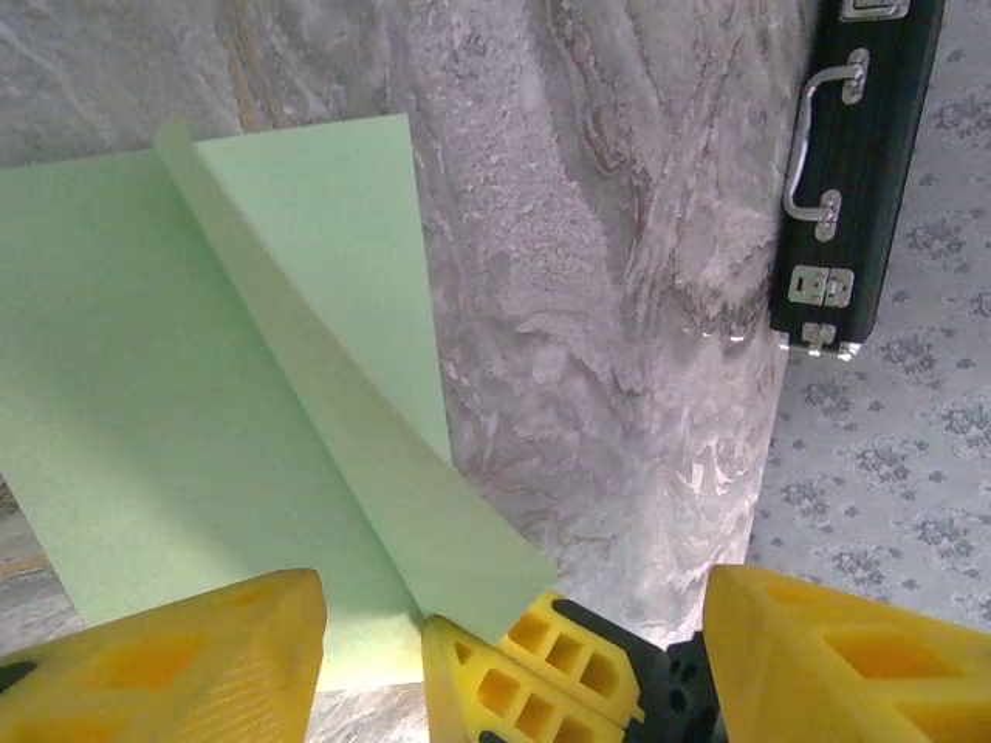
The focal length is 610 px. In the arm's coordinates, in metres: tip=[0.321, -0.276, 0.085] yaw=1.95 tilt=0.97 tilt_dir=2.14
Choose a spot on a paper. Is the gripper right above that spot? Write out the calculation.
Paper: pixel (166, 463)
Going straight down, the gripper lands at: (248, 480)
Offset right in the image ~ -0.016 m
Offset up in the image ~ 0.011 m
Image right, in the arm's axes = (cos(yaw), sin(yaw)) = (cos(1.95), sin(1.95)) = (-0.370, 0.929)
Image up, in the arm's axes = (-sin(yaw), cos(yaw)) = (-0.929, -0.370)
Move = offset right * image right + offset up * image up = -0.016 * (-0.370, 0.929) + 0.011 * (-0.929, -0.370) = (-0.004, -0.019) m
Target = tip + move = (0.321, -0.276) + (-0.004, -0.019) = (0.317, -0.295) m
Length of the move = sqrt((-0.004)**2 + (-0.019)**2) = 0.019 m
Lined up (within 0.02 m)? 0.019 < 0.02, so yes
